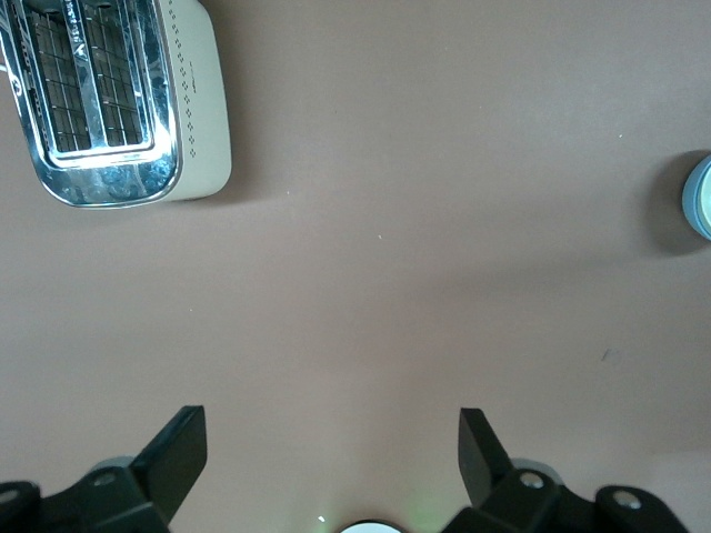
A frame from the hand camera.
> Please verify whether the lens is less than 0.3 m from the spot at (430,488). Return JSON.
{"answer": false}
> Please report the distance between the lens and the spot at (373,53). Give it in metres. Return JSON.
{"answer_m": 0.547}
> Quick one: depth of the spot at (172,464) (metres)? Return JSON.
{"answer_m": 0.125}
